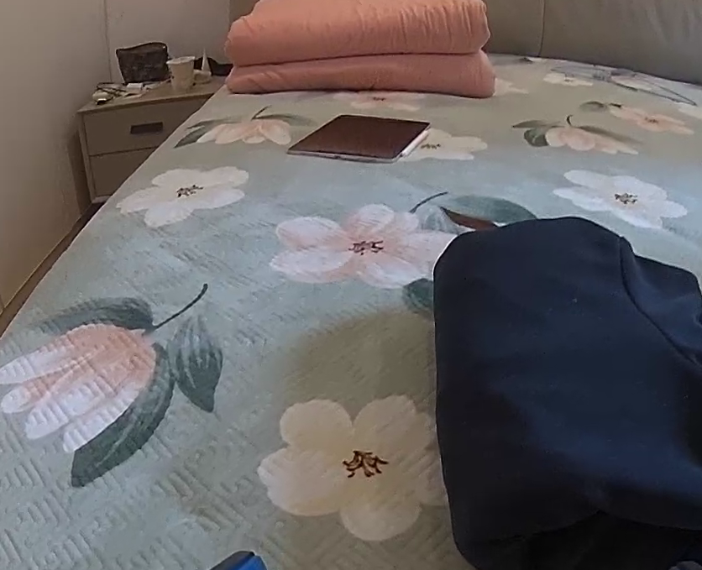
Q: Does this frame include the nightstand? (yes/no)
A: Yes
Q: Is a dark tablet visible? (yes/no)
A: Yes
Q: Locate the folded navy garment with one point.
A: (x=591, y=395)
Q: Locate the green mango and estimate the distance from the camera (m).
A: I don't see any green mango in this image.
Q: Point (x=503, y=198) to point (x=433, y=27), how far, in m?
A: Approx. 0.714 m
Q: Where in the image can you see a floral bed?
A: (x=138, y=287)
